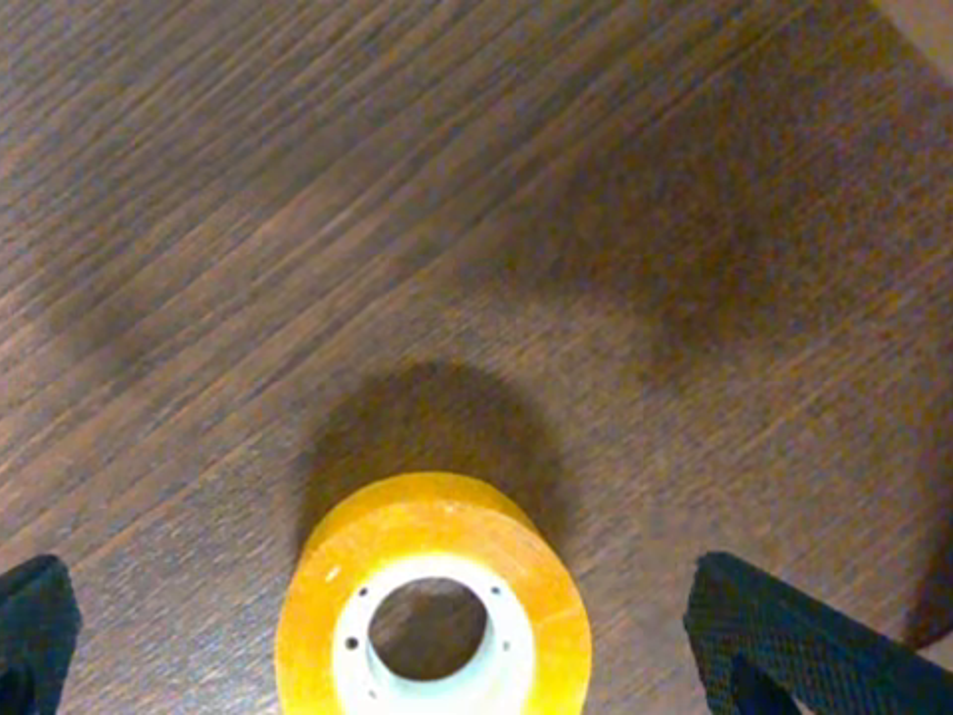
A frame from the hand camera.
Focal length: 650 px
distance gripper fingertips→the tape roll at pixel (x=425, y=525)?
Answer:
1.6 cm
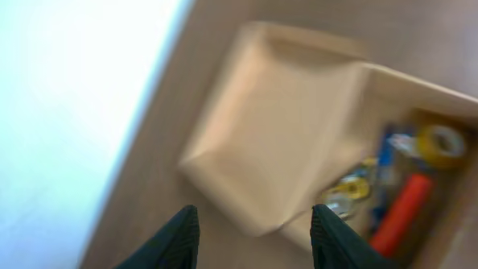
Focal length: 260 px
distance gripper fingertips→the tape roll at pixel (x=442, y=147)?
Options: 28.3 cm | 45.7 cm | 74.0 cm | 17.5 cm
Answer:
28.3 cm
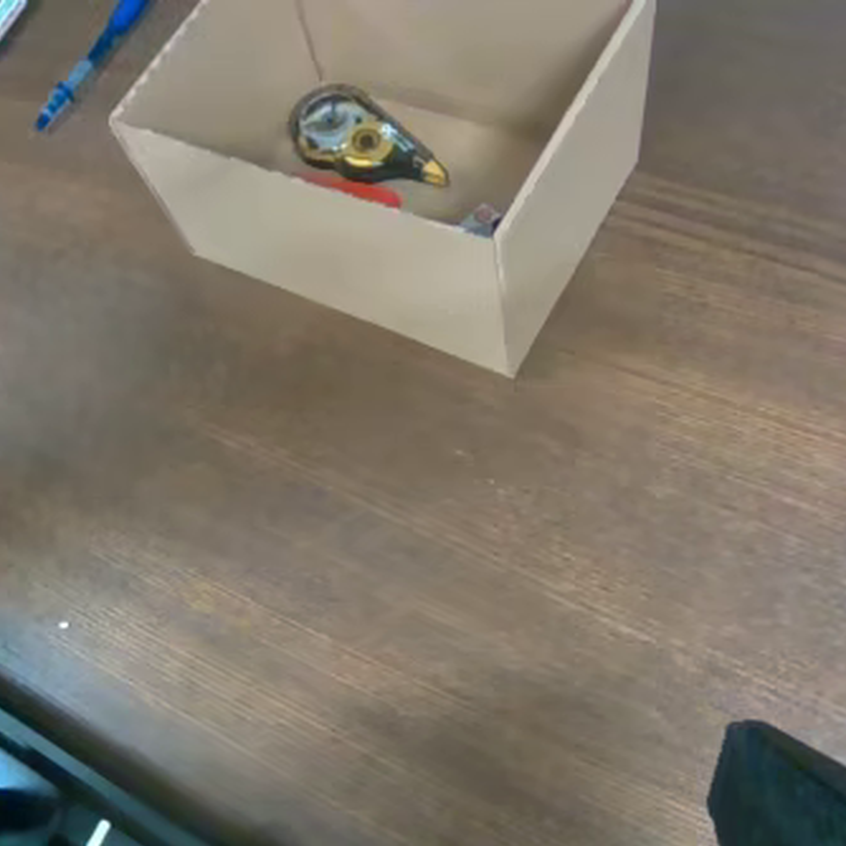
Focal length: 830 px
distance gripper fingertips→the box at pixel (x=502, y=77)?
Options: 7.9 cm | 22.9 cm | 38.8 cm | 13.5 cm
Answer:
38.8 cm
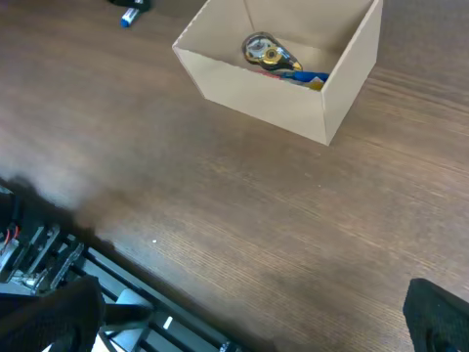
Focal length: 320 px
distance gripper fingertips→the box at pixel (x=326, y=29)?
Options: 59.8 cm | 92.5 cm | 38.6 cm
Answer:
38.6 cm
